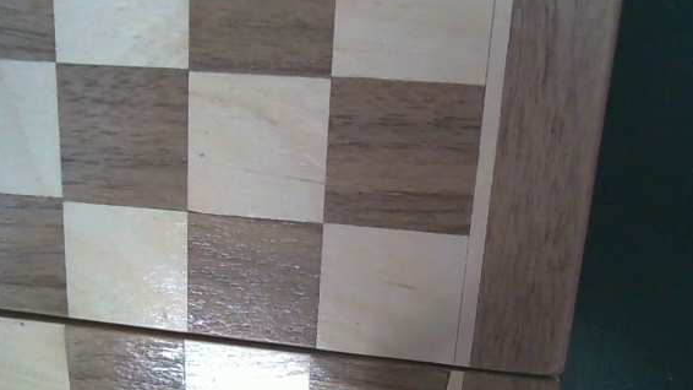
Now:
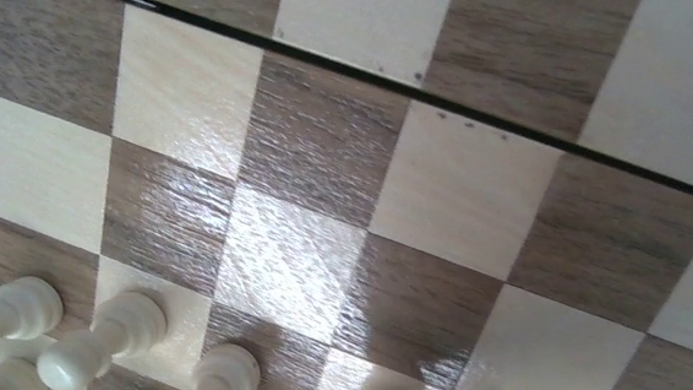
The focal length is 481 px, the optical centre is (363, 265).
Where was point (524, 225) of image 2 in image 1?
[65, 383]
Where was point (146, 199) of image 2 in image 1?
out of view
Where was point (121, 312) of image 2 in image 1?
out of view
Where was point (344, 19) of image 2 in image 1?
out of view
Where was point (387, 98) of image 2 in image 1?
out of view
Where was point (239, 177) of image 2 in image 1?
out of view
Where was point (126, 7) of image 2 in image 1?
out of view
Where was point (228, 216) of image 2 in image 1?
out of view
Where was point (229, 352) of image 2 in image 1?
out of view
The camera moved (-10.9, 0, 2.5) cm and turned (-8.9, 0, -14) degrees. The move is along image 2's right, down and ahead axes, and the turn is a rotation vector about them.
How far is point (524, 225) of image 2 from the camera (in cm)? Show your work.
In image 1: (65, 383)
Lens distortion: small
Without the rotation = (65, 383) rotated by (8.9, 0, 14) degrees = (59, 233)
Parallax in x = 59 - 524 = -465 px
Pixels from centre = 59 - 363 = -304 px
Depth = (focal length * move right - pixels from centre * move ahead) / parallax = (481 * (-10.9) - (-304) * 2.5) / (-465) = (-5242.9 - (-760)) / (-465) = -4482.9 / (-465) = 9.6 cm
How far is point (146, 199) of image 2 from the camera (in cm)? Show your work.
In image 1: out of view, so can't triangulate
Depth: about 11.0 cm
